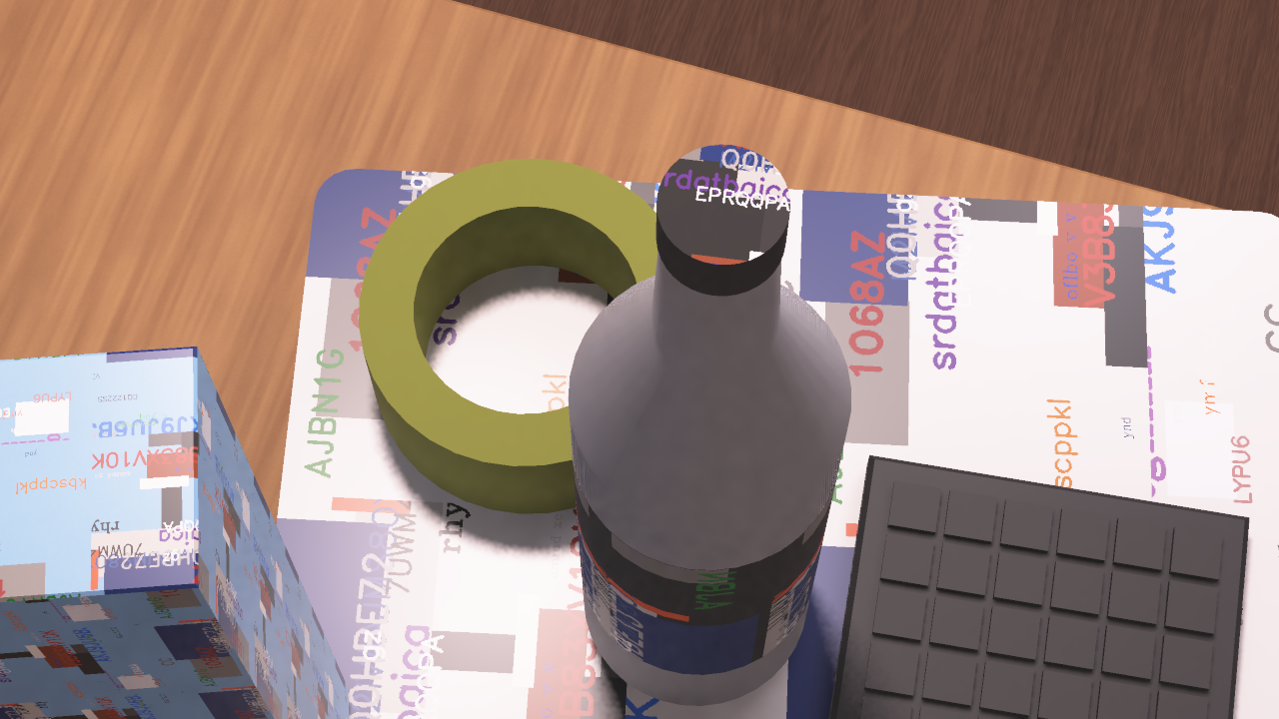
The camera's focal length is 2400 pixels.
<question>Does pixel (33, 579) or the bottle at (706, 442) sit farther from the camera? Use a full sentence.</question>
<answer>When pixel (33, 579) and the bottle at (706, 442) are compared by camera distance, the farther is the bottle at (706, 442).</answer>
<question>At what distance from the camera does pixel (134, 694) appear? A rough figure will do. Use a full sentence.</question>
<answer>The camera sees pixel (134, 694) at a depth of 581 millimeters.</answer>
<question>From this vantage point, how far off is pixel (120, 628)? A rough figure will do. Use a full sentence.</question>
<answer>Pixel (120, 628) appears at a camera distance of 530 millimeters.</answer>
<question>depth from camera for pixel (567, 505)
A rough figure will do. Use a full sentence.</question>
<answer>The camera sees pixel (567, 505) at a depth of 822 millimeters.</answer>
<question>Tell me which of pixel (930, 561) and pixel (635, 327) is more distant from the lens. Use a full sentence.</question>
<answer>Looking at pixel (930, 561) and pixel (635, 327), the one further back is pixel (930, 561).</answer>
